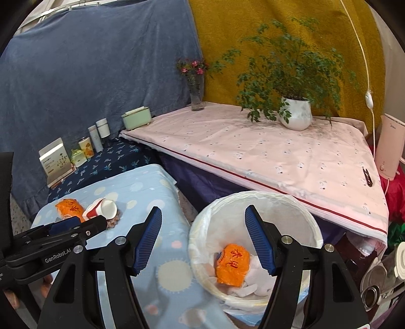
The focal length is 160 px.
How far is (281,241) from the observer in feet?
0.24

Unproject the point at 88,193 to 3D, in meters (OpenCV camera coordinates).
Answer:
(-0.425, 0.088, 0.461)

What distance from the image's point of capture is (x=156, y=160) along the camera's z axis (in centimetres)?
94.2

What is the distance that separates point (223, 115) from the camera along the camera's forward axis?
893mm

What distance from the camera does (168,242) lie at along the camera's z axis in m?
0.28

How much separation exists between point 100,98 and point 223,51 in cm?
88.8

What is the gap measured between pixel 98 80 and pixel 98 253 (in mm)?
1147

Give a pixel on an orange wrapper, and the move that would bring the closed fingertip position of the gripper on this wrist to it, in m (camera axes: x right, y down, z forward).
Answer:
[231, 264], offset (0.068, 0.196, 0.204)

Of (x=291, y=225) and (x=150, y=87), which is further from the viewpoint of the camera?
(x=150, y=87)

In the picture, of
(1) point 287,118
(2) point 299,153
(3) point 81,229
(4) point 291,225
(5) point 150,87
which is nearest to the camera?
(3) point 81,229

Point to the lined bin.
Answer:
(200, 225)

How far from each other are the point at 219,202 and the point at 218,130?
412mm

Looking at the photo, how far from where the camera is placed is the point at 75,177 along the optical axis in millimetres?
659

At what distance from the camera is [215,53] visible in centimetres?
87.2

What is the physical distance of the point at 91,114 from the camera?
2.698ft

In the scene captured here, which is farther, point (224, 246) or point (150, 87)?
point (150, 87)

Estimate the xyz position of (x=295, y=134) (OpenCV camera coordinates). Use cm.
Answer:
(37.9, -14.5, 55.3)

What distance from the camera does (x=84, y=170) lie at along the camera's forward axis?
708mm

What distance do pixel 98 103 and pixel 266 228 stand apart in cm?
117.0
